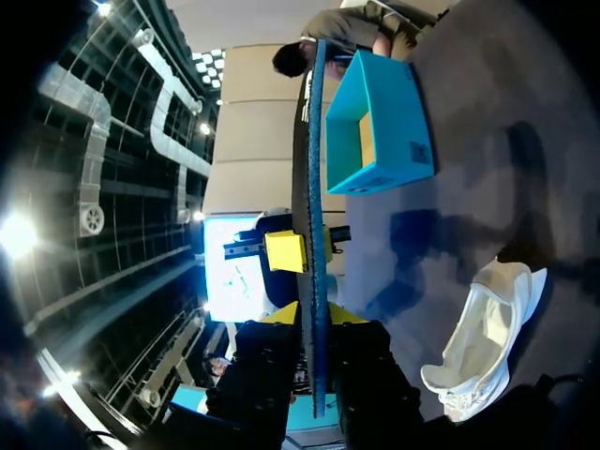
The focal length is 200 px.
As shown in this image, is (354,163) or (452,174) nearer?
(452,174)

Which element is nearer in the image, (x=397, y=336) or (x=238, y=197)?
(x=397, y=336)

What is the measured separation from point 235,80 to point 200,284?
583.7cm

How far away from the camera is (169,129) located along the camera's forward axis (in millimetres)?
3463

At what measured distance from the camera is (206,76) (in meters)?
3.448

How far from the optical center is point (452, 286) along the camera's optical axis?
0.945ft

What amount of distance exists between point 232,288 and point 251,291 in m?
0.196

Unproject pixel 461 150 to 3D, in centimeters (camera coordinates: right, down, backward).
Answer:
(25.7, -13.9, -25.0)

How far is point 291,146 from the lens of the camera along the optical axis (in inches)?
82.65

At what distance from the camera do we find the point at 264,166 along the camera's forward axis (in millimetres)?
2039

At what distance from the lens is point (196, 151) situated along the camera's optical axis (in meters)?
4.674

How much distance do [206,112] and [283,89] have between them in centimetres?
403.4

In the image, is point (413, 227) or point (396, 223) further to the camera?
point (396, 223)

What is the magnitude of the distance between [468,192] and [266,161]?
209.6 centimetres

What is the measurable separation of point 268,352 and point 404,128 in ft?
1.297

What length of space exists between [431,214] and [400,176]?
0.333ft

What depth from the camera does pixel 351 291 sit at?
2.818ft

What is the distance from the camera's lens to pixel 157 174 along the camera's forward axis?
3643 mm

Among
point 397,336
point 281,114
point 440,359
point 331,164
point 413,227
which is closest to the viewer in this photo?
point 440,359

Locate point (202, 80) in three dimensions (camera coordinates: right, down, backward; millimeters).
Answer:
(-3047, -4117, -3564)

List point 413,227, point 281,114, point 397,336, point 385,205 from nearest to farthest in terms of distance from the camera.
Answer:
point 413,227
point 397,336
point 385,205
point 281,114

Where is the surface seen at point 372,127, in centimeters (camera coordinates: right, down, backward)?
(10.4, -18.0, -30.3)

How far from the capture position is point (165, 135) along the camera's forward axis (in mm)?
3317
